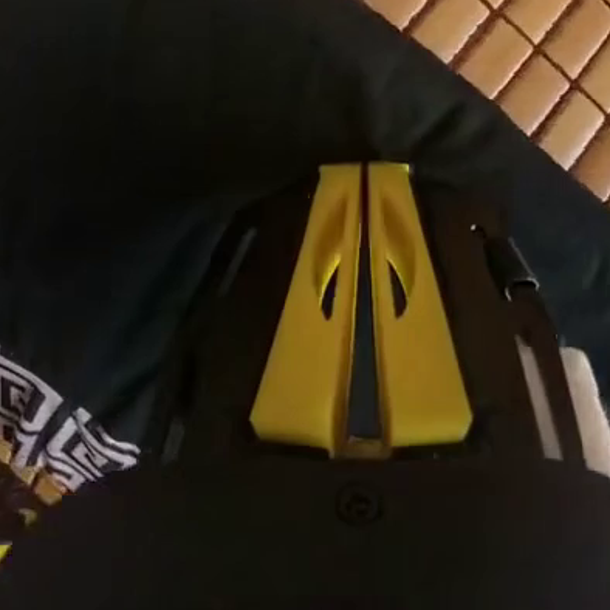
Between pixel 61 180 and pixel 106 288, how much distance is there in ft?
0.18

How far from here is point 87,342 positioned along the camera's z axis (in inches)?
8.51

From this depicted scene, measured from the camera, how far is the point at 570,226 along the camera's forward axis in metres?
0.16

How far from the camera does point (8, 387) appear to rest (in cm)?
24.0

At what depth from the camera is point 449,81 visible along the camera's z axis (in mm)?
148

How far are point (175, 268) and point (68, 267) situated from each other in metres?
0.06

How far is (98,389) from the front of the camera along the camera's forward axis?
0.23 meters

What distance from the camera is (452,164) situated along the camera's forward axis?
16.0 centimetres

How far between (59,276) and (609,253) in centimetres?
26.2

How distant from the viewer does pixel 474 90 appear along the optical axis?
0.15m

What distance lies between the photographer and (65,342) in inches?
8.64

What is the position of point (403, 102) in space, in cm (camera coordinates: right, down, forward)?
(3.8, -7.7, 15.2)

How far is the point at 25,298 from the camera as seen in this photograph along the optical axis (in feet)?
0.70

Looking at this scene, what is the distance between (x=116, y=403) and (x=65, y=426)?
0.05 m

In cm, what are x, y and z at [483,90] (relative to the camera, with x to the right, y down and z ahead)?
(7.3, -8.4, 15.1)

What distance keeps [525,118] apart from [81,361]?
24.6cm

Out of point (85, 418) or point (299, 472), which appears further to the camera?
point (85, 418)

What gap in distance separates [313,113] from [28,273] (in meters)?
0.17

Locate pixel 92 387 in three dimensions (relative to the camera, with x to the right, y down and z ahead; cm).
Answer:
(-11.4, 5.0, 22.7)
